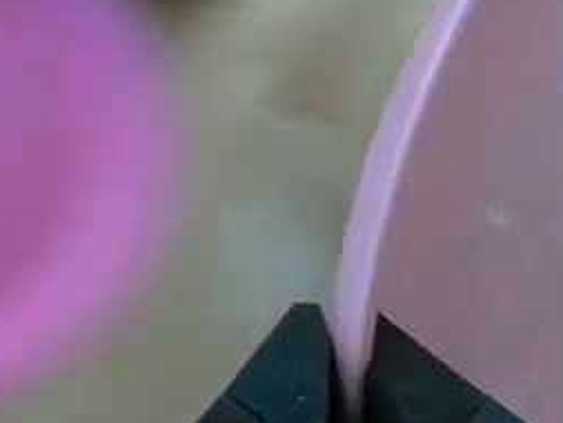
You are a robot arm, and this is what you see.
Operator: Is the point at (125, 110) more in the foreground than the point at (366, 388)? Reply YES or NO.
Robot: NO
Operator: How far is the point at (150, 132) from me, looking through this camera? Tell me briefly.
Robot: In this image, the depth of the point at (150, 132) is roughly 11.1 inches.
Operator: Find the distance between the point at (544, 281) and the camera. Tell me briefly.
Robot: The estimated depth of the point at (544, 281) from the camera is 5.5 inches.
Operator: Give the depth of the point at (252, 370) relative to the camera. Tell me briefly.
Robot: From the viewpoint of this photo, the point at (252, 370) is 3.2 inches away.
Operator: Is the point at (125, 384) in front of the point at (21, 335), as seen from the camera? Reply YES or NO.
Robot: NO
